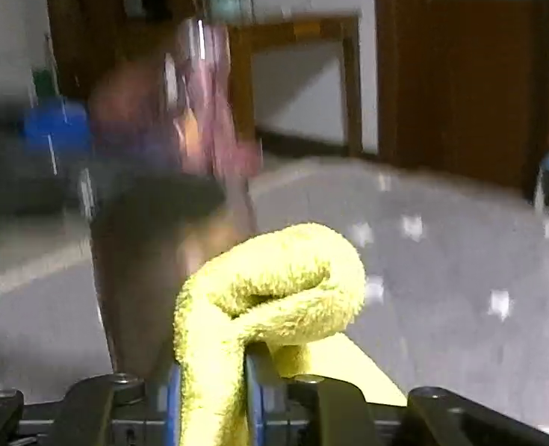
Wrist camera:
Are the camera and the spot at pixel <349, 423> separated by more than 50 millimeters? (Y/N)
Y
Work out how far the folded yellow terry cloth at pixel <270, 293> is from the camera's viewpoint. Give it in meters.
roughly 0.122 meters
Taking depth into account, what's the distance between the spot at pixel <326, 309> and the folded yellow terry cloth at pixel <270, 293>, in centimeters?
roughly 1.3 centimeters
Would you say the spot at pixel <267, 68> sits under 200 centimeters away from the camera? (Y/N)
N
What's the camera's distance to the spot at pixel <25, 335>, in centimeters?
roughly 35.8 centimeters
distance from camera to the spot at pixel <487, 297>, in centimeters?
roughly 38.0 centimeters
